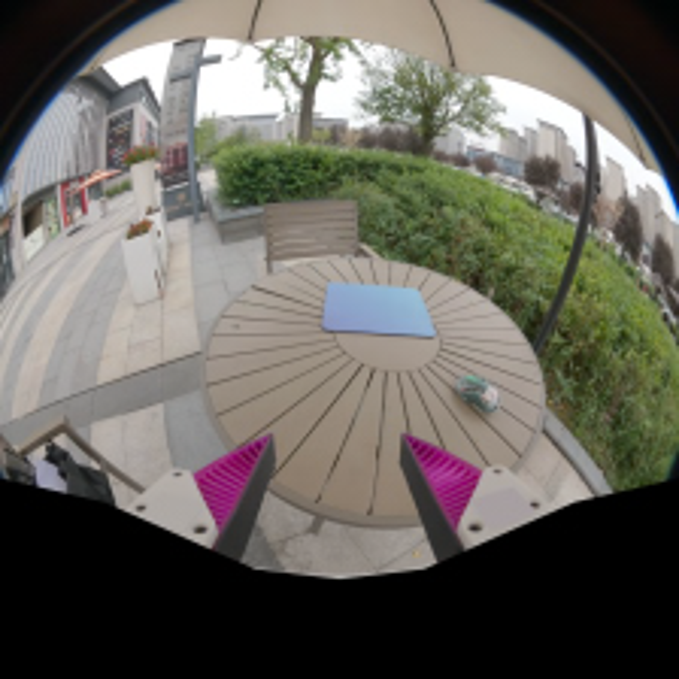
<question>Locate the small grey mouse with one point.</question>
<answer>(480,392)</answer>
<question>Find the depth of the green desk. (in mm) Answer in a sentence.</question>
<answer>I'd need a view that shows the green desk, and this one doesn't.</answer>
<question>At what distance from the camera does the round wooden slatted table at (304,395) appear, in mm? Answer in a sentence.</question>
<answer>The z-distance from the camera to the round wooden slatted table at (304,395) is 441 mm.</answer>
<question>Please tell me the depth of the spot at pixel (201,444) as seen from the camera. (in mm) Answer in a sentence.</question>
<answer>The distance between the camera and the spot at pixel (201,444) comes out to 1072 mm.</answer>
